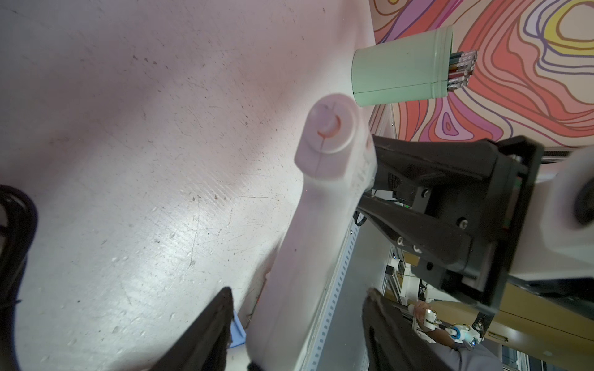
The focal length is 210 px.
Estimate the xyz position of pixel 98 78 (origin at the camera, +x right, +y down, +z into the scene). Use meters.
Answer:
(-0.117, -0.057, 0.122)

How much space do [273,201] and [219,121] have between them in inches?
4.10

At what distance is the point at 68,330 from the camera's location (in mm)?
119

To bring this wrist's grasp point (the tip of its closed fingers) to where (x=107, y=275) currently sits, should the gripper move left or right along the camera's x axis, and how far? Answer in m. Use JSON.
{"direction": "left", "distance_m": 0.121}

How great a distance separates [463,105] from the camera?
22.62 inches

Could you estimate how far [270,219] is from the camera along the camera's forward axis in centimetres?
24.7

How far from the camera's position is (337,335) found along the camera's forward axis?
44.3 centimetres

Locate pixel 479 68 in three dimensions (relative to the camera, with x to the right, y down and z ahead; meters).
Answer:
(0.432, -0.255, 0.494)

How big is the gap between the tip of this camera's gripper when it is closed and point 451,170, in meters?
0.126

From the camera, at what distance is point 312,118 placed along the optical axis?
0.087m

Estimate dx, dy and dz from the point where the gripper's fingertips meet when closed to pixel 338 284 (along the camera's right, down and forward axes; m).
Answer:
(0.084, 0.148, 0.334)

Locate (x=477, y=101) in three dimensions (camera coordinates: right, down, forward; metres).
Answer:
(0.477, -0.201, 0.551)

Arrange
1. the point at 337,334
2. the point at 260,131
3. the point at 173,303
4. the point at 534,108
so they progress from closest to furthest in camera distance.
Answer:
the point at 173,303
the point at 260,131
the point at 337,334
the point at 534,108

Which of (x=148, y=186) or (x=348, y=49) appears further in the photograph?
(x=348, y=49)

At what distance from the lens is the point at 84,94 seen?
0.118 meters

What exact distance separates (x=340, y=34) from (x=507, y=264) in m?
0.366

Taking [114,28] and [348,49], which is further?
[348,49]

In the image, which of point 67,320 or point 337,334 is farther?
point 337,334

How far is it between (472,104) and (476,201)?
1.960ft

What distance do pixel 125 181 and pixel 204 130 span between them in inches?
2.61

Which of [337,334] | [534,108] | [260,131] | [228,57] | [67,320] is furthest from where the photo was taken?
[534,108]

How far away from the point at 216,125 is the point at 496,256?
22.1 centimetres

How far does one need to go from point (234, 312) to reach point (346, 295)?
0.326 m

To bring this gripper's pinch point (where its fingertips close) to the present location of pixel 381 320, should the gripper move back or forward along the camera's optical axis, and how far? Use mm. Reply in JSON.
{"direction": "back", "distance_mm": 17}

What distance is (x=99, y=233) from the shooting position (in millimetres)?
127

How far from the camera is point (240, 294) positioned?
0.718ft

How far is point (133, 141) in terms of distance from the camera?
13.7 cm
